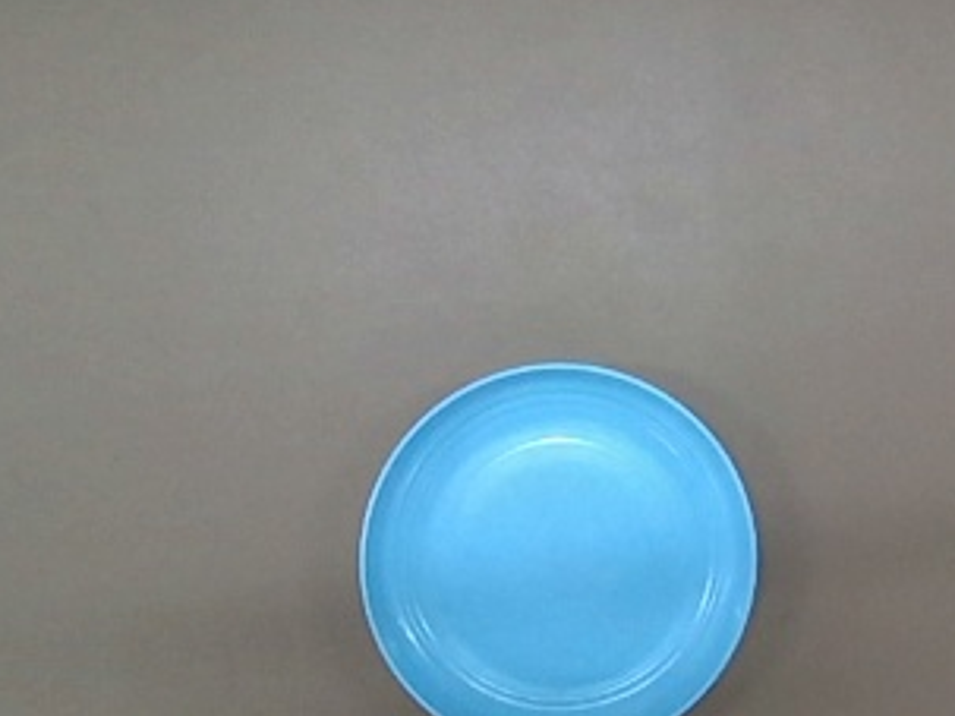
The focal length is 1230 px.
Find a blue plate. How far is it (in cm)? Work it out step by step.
Pixel: (556, 556)
Edges: (360, 561), (758, 561)
Apparent size = 758 - 360 = 398 px
Real size ≈ 20.0 cm
Depth = focal length * real size / apparent size = 1230 * 20.0 / 398 = 61.8 cm
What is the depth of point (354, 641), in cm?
63.1
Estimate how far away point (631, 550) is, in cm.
63.1
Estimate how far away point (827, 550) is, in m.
0.64
